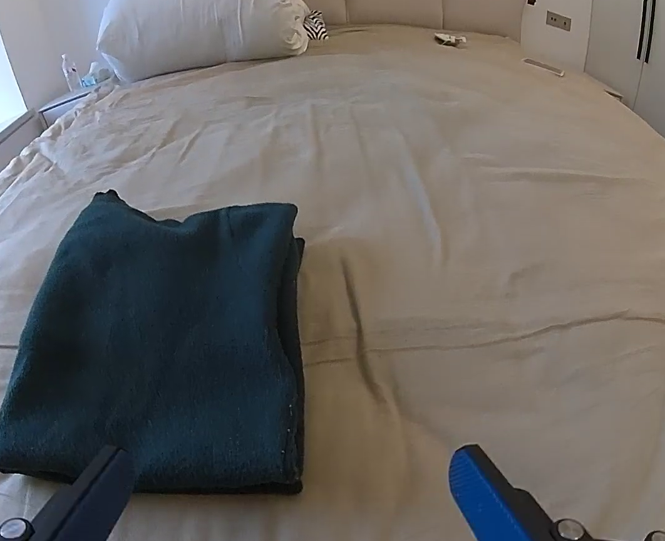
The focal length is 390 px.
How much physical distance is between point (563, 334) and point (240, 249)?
0.883 ft

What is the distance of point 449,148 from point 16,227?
629mm

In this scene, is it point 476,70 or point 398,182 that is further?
point 476,70

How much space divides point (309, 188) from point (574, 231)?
1.012ft

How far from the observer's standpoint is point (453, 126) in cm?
58.8

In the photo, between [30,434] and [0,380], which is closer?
[30,434]

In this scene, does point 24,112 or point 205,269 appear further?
point 24,112

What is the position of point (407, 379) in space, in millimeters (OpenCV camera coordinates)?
(51, 70, 244)

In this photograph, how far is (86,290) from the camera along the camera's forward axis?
252 mm

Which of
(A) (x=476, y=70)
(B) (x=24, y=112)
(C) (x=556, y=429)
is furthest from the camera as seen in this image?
(B) (x=24, y=112)

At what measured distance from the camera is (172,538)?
162 millimetres

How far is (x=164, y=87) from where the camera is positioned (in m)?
0.882

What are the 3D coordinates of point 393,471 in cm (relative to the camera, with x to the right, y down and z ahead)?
(3.8, 11.3, 19.7)

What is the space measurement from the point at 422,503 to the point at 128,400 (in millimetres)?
186

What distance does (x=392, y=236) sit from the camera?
14.15 inches

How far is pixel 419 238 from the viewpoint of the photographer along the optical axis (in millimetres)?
358

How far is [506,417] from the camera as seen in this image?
221 millimetres

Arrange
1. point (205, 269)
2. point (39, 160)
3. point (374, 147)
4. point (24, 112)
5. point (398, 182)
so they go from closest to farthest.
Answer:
point (205, 269)
point (398, 182)
point (374, 147)
point (39, 160)
point (24, 112)

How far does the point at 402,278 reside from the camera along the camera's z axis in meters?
0.317

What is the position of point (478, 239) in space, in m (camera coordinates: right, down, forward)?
(0.143, -0.034, 0.359)

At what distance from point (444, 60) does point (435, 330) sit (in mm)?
1032

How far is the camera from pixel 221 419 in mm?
198

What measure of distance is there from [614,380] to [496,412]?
12.0 centimetres
